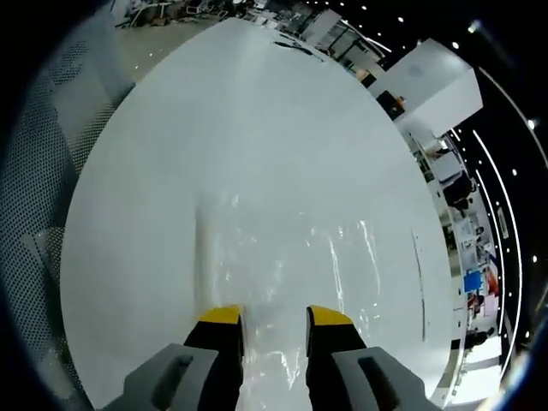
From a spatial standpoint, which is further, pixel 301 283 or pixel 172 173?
pixel 301 283

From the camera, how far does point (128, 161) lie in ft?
0.389

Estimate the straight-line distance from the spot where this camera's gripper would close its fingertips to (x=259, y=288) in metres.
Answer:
0.027

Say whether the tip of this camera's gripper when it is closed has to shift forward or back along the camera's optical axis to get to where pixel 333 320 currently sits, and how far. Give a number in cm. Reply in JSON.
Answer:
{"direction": "back", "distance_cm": 4.6}

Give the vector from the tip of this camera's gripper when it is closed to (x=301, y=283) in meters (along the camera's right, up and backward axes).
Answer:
(0.014, -0.003, -0.032)

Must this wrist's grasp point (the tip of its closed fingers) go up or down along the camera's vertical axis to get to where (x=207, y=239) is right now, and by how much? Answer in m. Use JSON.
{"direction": "up", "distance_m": 0.041}

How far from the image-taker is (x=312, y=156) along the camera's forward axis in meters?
0.236

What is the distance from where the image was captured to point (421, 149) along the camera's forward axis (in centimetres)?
165.5

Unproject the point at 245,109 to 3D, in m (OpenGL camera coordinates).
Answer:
(-0.040, 0.153, -0.212)

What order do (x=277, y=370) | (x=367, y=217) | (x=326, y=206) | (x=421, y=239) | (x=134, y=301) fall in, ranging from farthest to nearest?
(x=421, y=239) > (x=367, y=217) > (x=326, y=206) > (x=277, y=370) > (x=134, y=301)

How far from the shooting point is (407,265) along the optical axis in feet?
0.913

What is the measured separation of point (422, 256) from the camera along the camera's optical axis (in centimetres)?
34.0

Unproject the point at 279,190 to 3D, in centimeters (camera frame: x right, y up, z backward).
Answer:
(0.5, 3.2, -18.6)

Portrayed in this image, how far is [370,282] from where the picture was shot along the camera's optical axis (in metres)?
0.206

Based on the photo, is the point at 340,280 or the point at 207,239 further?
the point at 340,280

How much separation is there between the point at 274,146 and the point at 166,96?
0.532ft

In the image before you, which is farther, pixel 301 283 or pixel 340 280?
pixel 340 280

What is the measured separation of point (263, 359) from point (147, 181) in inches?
7.02

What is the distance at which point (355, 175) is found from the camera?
0.914 ft

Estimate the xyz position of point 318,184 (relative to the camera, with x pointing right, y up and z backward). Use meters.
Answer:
(0.054, 0.046, -0.219)

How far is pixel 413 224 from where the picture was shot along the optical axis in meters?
0.363

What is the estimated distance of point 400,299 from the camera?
0.234 m

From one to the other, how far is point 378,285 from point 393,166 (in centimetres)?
38.6

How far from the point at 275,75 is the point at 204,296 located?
421 millimetres

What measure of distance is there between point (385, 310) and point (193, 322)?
25.0cm

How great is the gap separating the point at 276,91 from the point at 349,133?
0.600 ft

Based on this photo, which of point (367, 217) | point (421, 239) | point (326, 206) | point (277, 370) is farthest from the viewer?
point (421, 239)
